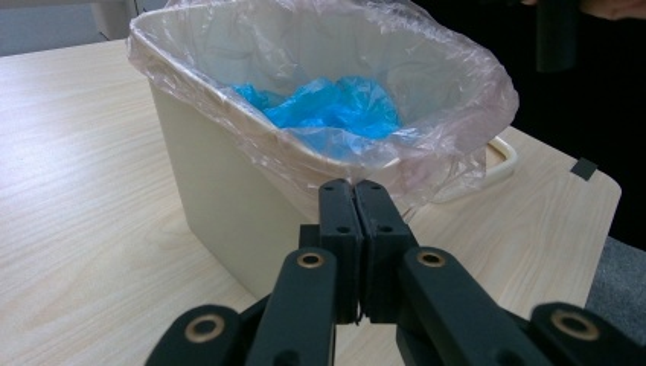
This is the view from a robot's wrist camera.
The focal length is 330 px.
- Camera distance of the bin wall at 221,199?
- 0.184 meters
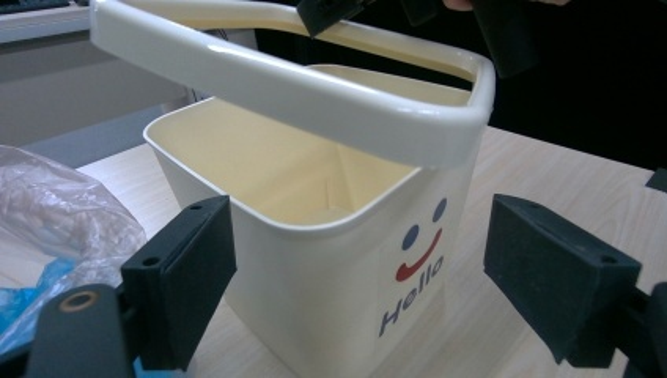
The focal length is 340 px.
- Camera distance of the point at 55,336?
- 0.052 meters
